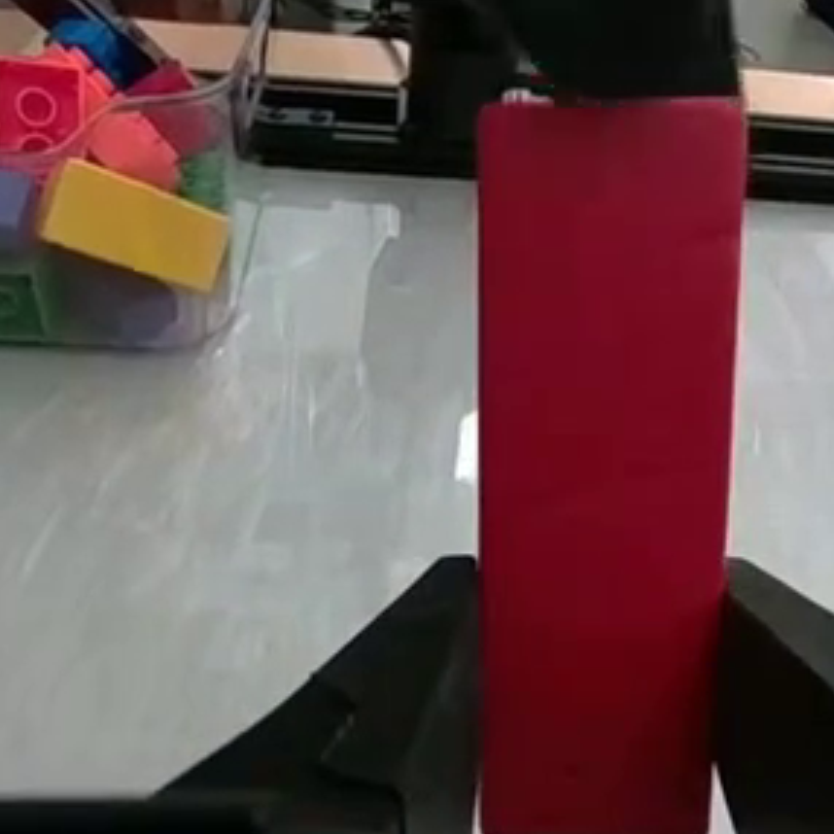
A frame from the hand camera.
(1) From this photo, how wide is the long yellow plastic brick @ <129, 225>?
Options: 0.04 m | 0.03 m
Solution: 0.03 m
(2) If I'm looking through this camera, how far away is the long yellow plastic brick @ <129, 225>?
Options: 0.20 m | 0.33 m | 0.12 m | 0.07 m
Solution: 0.33 m
(3) I'd like the real length of the long yellow plastic brick @ <129, 225>, please.
Options: 0.06 m | 0.03 m
Solution: 0.06 m
